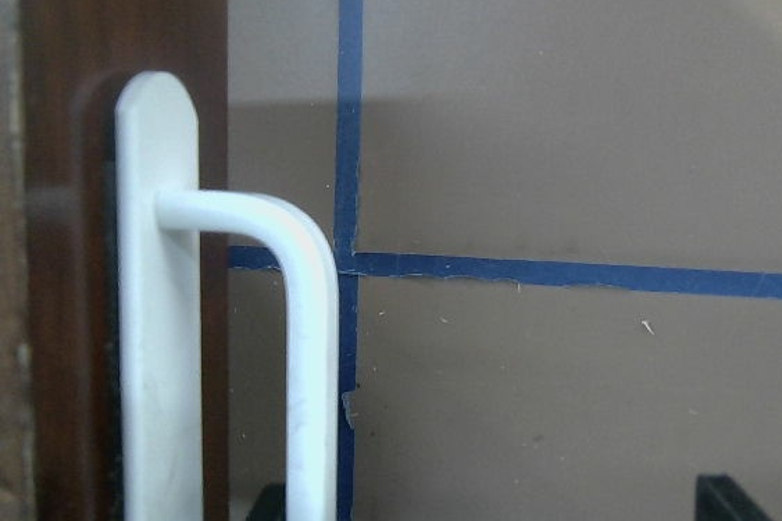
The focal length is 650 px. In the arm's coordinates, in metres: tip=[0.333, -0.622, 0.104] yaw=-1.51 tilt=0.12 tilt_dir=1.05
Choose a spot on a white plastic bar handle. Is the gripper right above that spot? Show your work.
White plastic bar handle: pixel (161, 204)
Where the gripper would land: (503, 390)
Error right in the picture ~ -0.059 m
Error up in the picture ~ 0.071 m
Picture right, in the arm's axes = (cos(yaw), sin(yaw)) = (cos(-1.51), sin(-1.51)) = (0.061, -0.998)
Picture up, in the arm's axes = (-sin(yaw), cos(yaw)) = (0.998, 0.061)
Move = error right * picture right + error up * picture up = -0.059 * (0.061, -0.998) + 0.071 * (0.998, 0.061) = (0.067, 0.063) m
New position = tip + move = (0.333, -0.622) + (0.067, 0.063) = (0.400, -0.559) m
Length of the move = sqrt(0.067**2 + 0.063**2) = 0.092 m
Lined up (within 0.02 m)? 0.092 >= 0.02, so no
